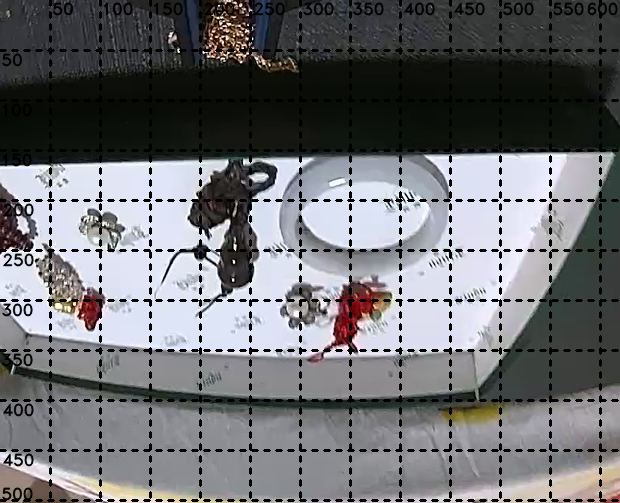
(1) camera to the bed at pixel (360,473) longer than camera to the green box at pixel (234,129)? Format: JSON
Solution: {"answer": true}
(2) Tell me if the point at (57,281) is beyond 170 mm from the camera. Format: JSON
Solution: {"answer": true}
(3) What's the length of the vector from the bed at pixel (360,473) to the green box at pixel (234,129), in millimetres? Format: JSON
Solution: {"answer_mm": 448}
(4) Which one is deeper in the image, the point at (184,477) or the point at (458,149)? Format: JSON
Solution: {"answer": "point at (184,477)"}
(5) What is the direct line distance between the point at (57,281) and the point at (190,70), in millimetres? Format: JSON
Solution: {"answer_mm": 159}
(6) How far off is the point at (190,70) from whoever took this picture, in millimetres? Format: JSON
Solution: {"answer_mm": 149}
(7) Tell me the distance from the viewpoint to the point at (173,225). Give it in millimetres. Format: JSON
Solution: {"answer_mm": 212}
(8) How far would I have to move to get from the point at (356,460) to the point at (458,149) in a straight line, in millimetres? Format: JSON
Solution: {"answer_mm": 436}
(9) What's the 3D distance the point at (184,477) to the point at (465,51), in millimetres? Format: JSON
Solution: {"answer_mm": 485}
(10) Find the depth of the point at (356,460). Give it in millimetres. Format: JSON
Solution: {"answer_mm": 486}
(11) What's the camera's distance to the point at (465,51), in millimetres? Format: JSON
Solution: {"answer_mm": 143}
